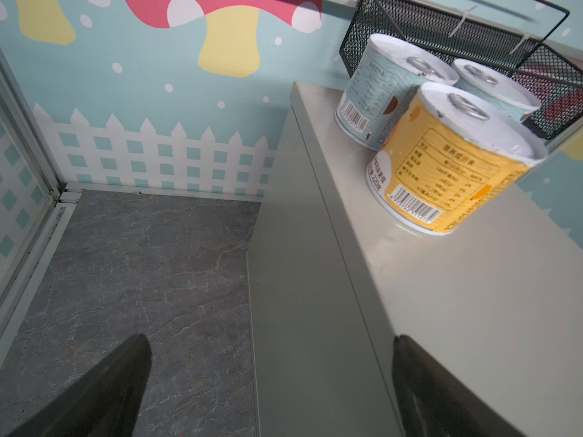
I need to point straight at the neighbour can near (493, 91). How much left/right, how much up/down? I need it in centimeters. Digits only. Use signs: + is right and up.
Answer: (17.8, 8.0)
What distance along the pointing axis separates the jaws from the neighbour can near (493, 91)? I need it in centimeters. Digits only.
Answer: 14.5
